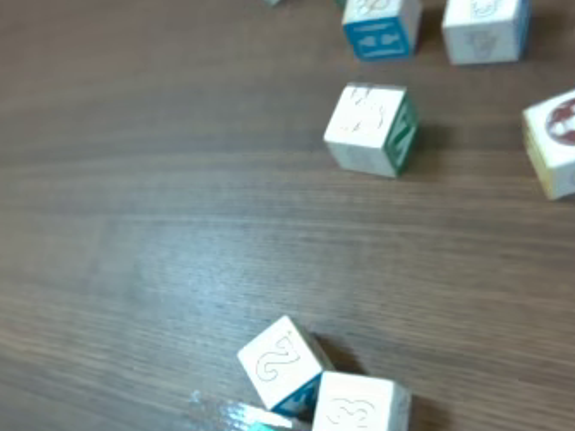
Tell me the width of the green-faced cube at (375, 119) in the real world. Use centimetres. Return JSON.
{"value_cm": 4.0}
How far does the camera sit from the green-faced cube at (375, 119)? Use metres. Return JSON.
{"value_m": 0.251}
